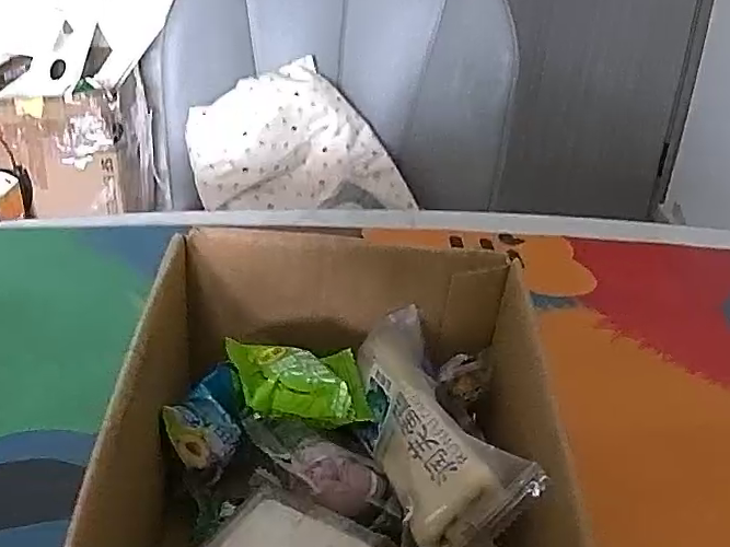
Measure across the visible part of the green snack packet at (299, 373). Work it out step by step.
Actual span ≈ 2.7 cm
Opposite edges: (295, 417), (302, 350)
Apparent span = √((302 − 295)² + (417 − 350)²) = 67 px
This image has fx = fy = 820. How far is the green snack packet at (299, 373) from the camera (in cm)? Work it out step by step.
Depth = focal length × actual span ÷ apparent span = 820 × 2.7 ÷ 67 = 33.0 cm
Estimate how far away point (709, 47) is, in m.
1.868
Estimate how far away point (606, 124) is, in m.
2.069
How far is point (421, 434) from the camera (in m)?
0.307
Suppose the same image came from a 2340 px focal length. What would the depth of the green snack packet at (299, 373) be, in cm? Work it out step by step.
Depth = focal length × actual span ÷ apparent span = 2340 × 2.7 ÷ 67 = 94.3 cm
